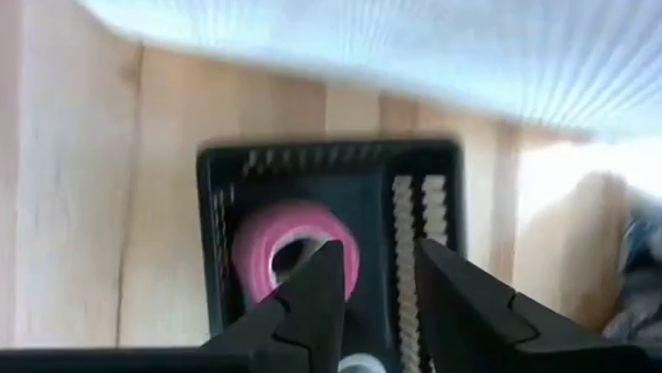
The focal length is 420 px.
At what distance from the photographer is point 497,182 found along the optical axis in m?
0.263

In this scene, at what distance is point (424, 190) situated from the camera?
0.207 metres

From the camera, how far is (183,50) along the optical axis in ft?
0.658

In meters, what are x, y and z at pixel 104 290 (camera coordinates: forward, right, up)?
(0.196, -0.104, -0.048)

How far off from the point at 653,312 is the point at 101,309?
13.19 inches

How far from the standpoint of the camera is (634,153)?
11.88 inches

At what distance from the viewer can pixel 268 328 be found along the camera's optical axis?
0.208ft

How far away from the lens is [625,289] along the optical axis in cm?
29.2

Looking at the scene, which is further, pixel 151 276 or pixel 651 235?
pixel 651 235

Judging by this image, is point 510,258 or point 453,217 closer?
point 453,217

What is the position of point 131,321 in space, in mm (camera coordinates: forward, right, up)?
(200, -94, -63)

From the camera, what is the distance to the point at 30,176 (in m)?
0.185

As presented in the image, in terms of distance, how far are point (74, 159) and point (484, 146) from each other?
0.221 meters

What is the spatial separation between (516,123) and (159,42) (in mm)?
212

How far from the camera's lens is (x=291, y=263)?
0.210m

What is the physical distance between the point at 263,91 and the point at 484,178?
14.5cm

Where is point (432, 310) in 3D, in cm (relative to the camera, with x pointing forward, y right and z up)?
(9.2, 2.3, -2.8)

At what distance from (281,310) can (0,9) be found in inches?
7.66

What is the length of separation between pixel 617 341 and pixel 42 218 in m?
0.346

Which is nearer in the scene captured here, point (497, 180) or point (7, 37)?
point (7, 37)

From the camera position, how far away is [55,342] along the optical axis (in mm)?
190
